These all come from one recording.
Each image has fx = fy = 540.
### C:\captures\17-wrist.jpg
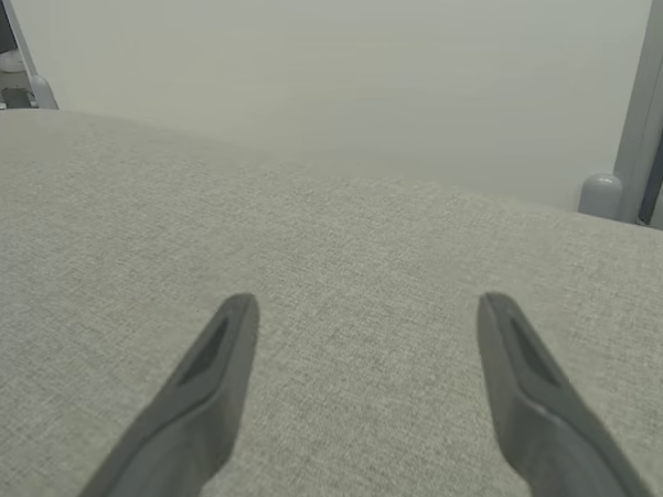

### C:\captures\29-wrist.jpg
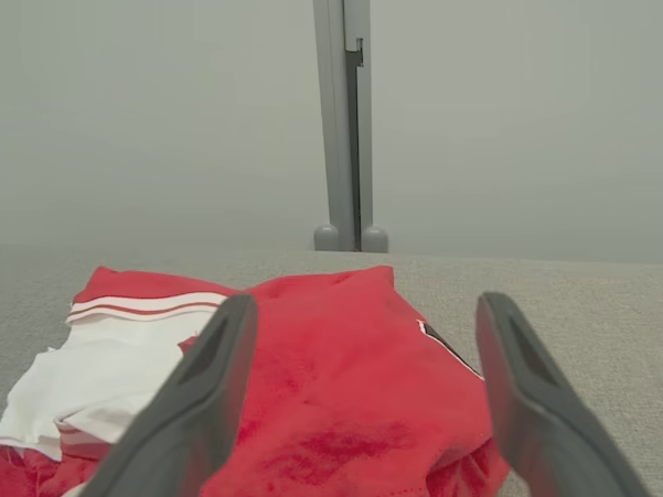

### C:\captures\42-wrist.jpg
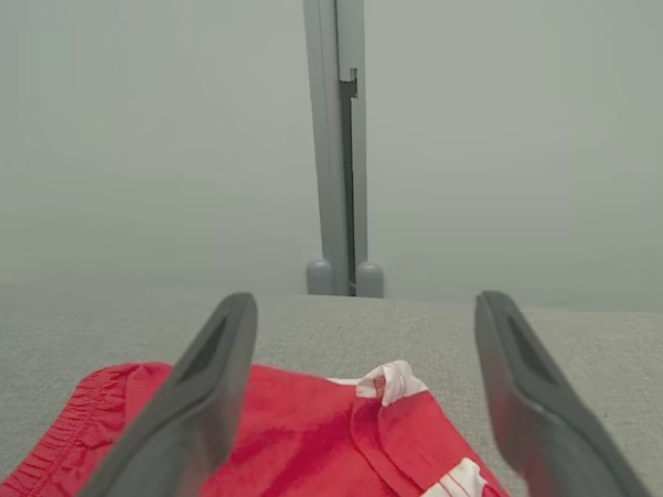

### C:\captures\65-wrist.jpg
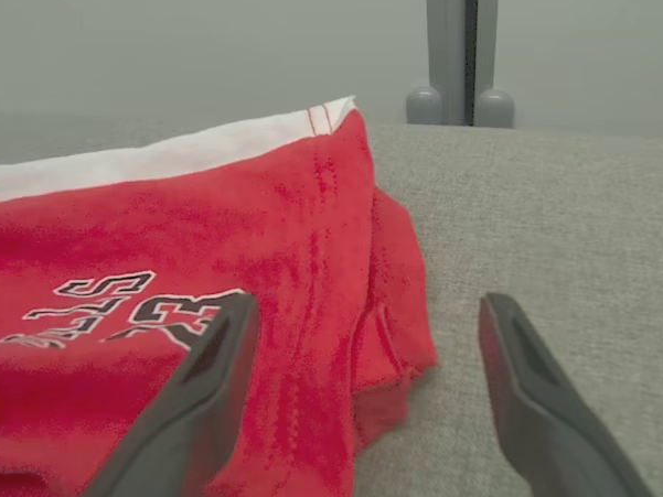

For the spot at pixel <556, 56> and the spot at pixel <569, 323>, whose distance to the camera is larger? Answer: The spot at pixel <556, 56>.
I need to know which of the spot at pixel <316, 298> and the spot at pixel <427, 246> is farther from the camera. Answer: The spot at pixel <427, 246>.
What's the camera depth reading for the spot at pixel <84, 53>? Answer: ~69.4 centimeters.
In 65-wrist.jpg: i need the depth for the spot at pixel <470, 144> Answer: ~23.7 centimeters.
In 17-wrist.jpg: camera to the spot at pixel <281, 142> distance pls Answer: ~77.4 centimeters.
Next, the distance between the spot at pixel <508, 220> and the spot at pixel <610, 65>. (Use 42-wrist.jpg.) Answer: ~21.6 centimeters.
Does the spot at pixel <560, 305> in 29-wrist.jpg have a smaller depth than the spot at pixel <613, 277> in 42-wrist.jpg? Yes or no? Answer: Yes.
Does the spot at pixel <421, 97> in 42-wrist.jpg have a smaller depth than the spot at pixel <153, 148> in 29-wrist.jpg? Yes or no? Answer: Yes.
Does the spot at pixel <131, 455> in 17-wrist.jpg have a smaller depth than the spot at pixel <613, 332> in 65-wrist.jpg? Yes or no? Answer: Yes.
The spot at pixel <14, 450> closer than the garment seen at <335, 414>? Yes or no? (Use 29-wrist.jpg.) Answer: No.
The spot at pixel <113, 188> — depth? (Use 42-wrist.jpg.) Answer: ~79.9 centimeters.
